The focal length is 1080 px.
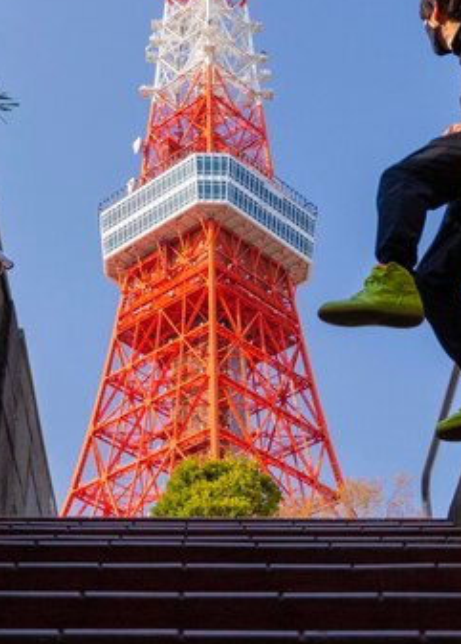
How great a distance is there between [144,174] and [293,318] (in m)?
7.01

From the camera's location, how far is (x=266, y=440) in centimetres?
2881

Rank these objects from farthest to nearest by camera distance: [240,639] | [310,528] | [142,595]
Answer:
[310,528] → [142,595] → [240,639]

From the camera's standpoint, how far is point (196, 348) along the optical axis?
30385 mm

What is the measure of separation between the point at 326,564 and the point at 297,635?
0.82 meters

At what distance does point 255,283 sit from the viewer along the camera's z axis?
33.2 meters

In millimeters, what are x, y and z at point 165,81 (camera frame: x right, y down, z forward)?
(-2263, -8383, 37039)

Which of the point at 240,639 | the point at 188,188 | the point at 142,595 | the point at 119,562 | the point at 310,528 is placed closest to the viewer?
the point at 240,639

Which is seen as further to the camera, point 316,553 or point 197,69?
point 197,69

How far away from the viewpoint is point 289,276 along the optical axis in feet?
117

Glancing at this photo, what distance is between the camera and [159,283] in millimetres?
33310

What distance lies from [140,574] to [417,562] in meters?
0.69

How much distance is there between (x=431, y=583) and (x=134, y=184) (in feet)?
110

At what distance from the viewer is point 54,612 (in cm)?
196

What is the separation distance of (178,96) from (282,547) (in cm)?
3511

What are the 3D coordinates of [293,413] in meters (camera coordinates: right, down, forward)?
(1.71, 2.47, 29.79)

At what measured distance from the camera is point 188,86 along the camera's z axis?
120ft

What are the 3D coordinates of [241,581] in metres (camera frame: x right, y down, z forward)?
(0.02, 0.52, 2.24)

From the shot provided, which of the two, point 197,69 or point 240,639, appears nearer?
point 240,639

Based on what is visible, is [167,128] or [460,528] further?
[167,128]

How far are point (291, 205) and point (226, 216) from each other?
381cm

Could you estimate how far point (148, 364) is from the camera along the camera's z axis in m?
31.4

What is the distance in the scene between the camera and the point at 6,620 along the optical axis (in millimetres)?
1916
